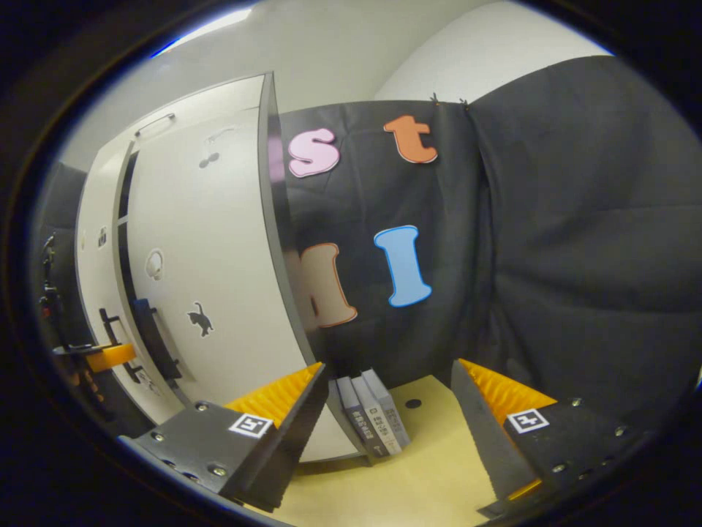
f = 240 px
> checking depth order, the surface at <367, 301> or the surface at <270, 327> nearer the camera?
the surface at <270, 327>
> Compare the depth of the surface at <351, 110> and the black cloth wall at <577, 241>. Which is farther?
the surface at <351, 110>
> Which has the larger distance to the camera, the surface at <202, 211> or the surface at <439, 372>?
the surface at <439, 372>
